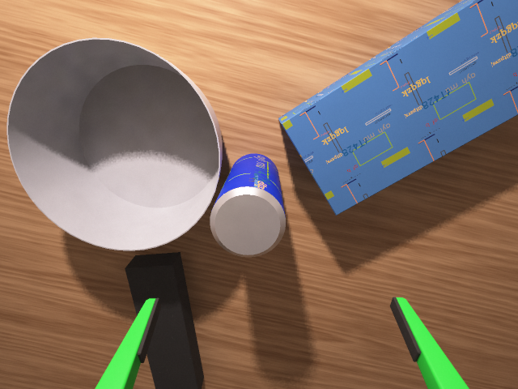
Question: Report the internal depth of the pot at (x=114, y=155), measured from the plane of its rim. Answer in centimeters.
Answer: Around 8 cm.

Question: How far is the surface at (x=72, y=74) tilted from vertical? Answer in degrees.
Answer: Around 8 deg.

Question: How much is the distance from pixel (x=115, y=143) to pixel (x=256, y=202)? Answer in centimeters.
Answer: Around 20 cm.

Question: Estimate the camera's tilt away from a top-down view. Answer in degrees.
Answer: Around 18 deg.

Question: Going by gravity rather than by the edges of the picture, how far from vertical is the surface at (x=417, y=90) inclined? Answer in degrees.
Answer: Around 90 deg.

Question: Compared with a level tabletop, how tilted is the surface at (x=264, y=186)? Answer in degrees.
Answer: Around 89 deg.

